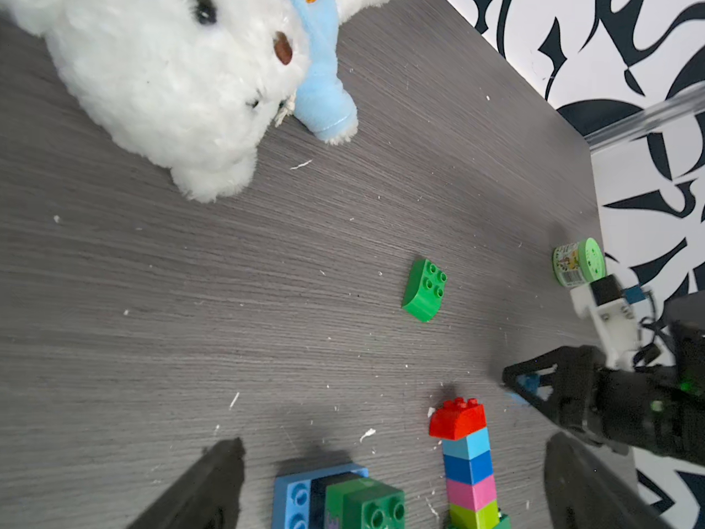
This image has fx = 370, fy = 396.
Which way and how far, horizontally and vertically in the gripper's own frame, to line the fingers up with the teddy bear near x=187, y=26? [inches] left 3.7 in and up 3.9 in
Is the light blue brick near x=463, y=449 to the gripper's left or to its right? right
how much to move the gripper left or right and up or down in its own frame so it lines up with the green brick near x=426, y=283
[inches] right 1.4 in and down 3.7 in
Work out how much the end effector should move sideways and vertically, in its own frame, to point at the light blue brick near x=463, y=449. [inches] right 2.6 in and down 8.2 in
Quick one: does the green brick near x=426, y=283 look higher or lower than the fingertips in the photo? higher
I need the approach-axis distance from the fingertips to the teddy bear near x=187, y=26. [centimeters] approx. 13.3 cm
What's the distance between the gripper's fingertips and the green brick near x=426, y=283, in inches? approx. 10.2 in
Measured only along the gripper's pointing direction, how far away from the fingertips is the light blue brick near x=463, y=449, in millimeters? approx. 158 mm
